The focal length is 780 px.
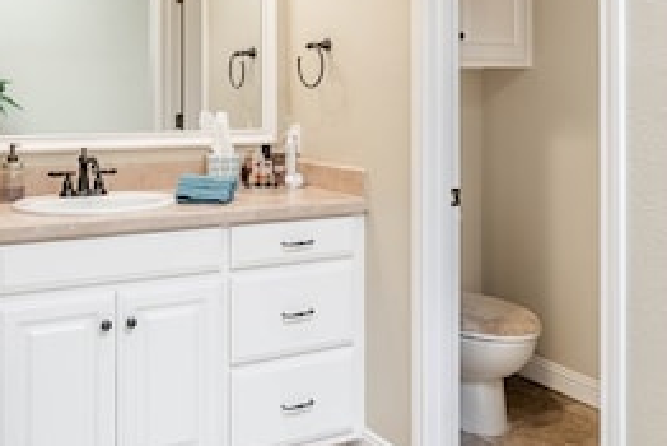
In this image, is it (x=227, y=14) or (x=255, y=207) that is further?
(x=227, y=14)

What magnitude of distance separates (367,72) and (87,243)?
1034 mm

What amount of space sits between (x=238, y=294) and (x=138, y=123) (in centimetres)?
79

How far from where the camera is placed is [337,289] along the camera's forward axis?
261 cm

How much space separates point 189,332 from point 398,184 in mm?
765

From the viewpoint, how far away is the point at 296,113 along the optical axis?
295cm

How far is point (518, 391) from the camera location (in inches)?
135

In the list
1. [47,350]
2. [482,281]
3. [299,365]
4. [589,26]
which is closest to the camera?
[47,350]

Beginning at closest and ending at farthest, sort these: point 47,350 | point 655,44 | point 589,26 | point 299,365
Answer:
point 655,44, point 47,350, point 299,365, point 589,26

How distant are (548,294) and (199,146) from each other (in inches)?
62.6

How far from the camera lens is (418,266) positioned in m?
2.38

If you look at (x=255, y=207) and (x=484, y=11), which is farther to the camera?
(x=484, y=11)

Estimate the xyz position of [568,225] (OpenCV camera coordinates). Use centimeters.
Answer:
(94, -1, 328)

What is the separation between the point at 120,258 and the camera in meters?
2.20

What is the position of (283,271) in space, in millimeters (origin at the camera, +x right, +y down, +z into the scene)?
(-161, 141, 2498)

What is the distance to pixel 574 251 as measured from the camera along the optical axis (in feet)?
10.8

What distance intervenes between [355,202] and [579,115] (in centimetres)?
114

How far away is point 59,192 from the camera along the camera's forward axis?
8.49 ft

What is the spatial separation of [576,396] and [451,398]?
43.3 inches

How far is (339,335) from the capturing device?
2638mm

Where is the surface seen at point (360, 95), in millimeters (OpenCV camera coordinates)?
(86, -430, 2588)

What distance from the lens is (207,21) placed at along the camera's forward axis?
283 centimetres

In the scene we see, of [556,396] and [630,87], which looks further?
[556,396]
